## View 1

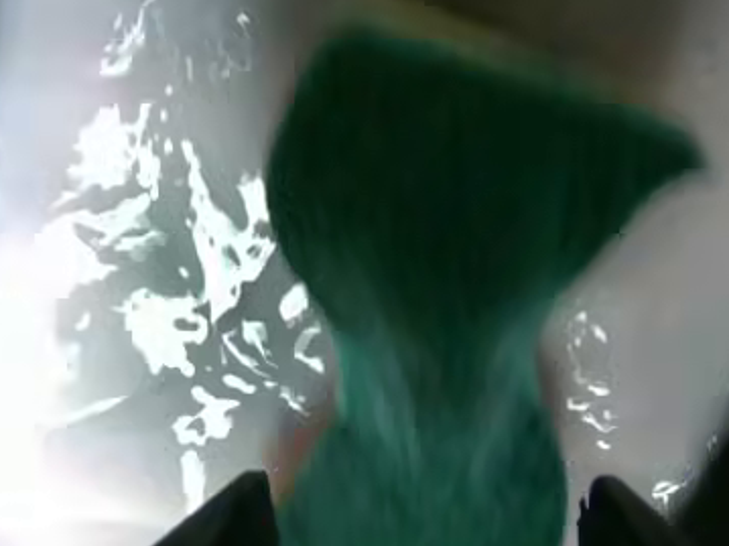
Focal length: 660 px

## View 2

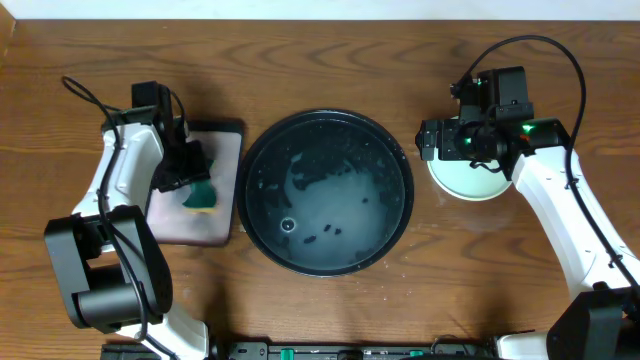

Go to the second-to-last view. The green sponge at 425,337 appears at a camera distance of 11.0 centimetres.
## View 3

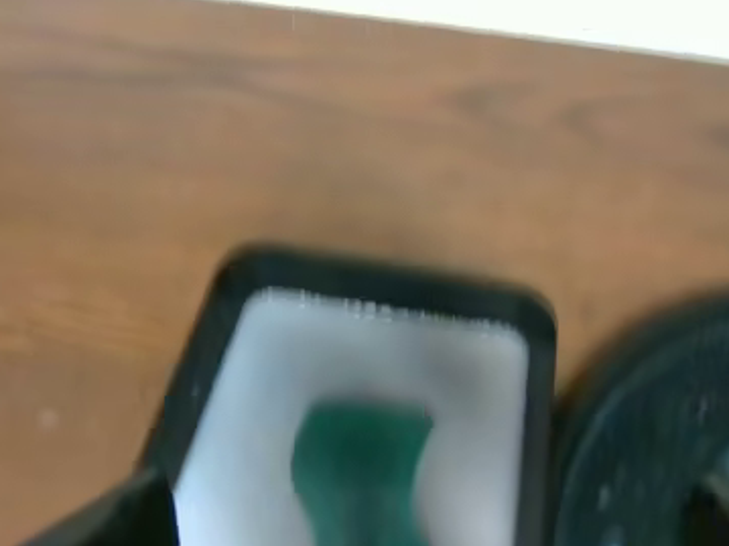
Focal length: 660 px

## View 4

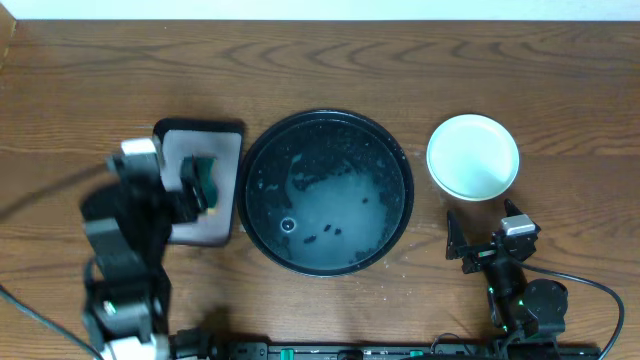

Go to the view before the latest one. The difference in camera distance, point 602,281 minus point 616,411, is 5.6 centimetres.
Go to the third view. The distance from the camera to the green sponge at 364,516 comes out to 29.9 centimetres.
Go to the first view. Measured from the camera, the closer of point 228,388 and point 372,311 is point 372,311.
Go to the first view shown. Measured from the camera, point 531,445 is 12.3 centimetres away.
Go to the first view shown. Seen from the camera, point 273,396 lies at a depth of 15.0 centimetres.
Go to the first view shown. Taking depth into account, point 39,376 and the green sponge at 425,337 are 9.1 centimetres apart.
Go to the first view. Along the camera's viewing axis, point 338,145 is 10.3 centimetres out.
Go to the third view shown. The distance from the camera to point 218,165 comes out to 46.9 centimetres.
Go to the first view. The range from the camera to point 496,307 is 10.7 centimetres.
